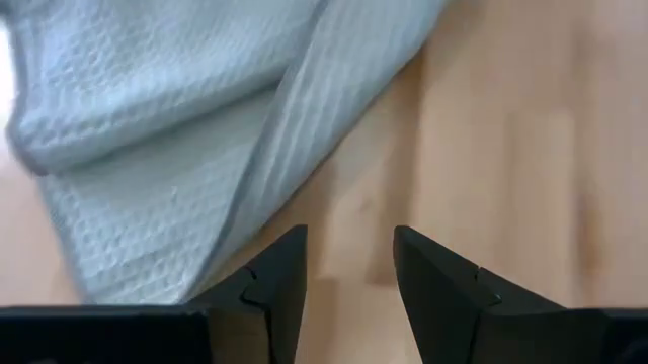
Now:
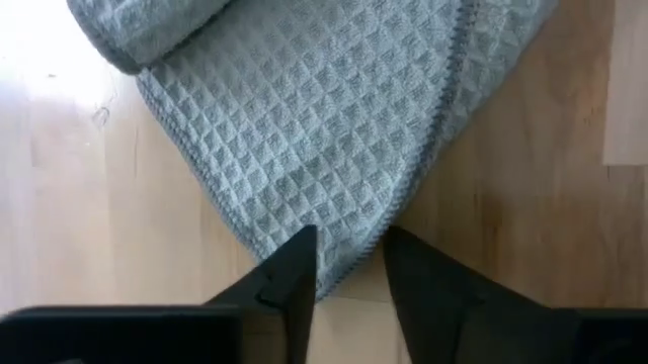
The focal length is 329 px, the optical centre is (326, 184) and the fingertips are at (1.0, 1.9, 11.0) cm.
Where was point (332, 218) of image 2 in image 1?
[156, 292]
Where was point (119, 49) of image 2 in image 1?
[28, 152]
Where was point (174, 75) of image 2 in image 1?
[75, 189]
